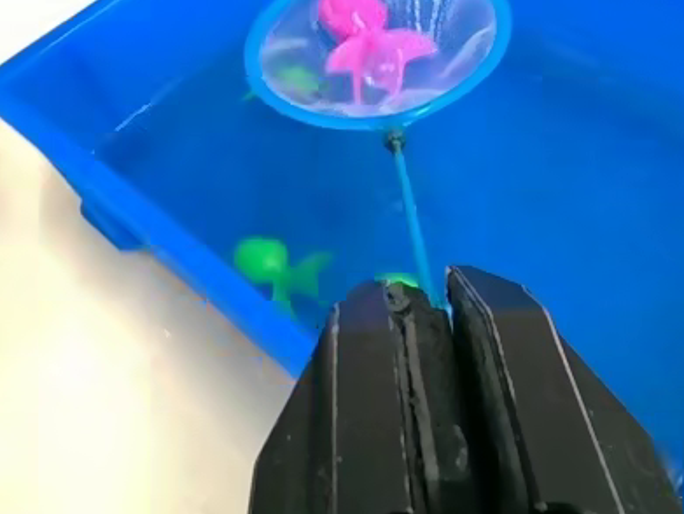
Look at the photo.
From the viewpoint of this photo, the pink fish at pixel (373, 37) is 19 centimetres away.
The estimated depth of pixel (60, 453) from the camera is 27 centimetres.
The z-distance from the camera to pixel (62, 97) is 29 centimetres.
Looking through the camera, pixel (446, 341) is about 8 centimetres away.
As far as I can tell, pixel (366, 48) is 19 centimetres from the camera.
